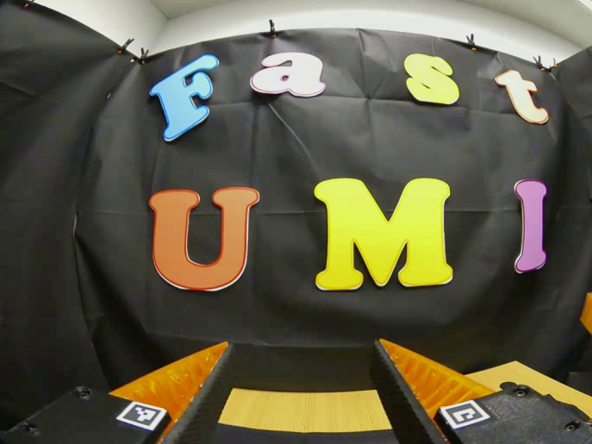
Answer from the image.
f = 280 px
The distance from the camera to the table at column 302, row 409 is 52.3 cm.
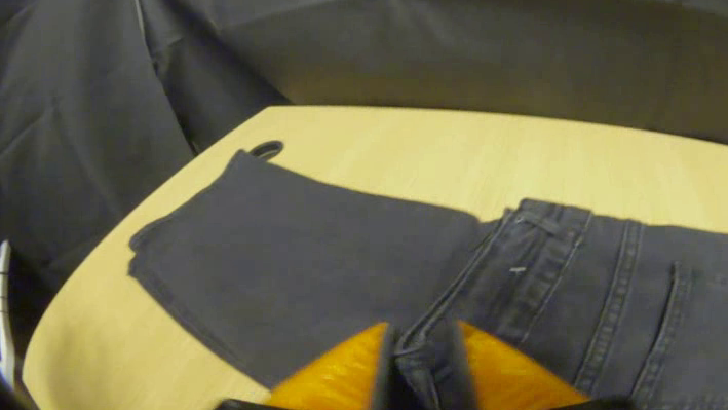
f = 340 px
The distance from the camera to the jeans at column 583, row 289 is 13.0 cm.
